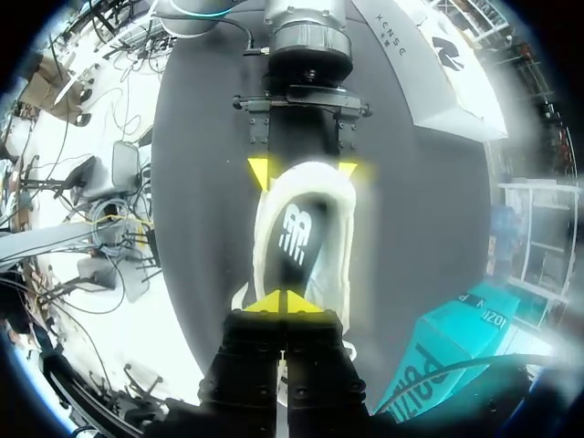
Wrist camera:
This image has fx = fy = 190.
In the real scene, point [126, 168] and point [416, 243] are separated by 108.7 cm, point to point.
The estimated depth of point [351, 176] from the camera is 23.1 cm.
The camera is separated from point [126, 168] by 65.9 cm.
